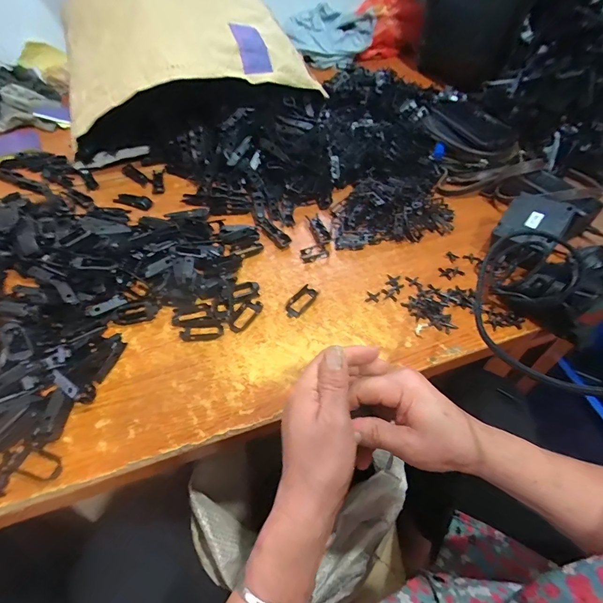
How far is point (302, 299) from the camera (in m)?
0.45
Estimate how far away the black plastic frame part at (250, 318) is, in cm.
44.8
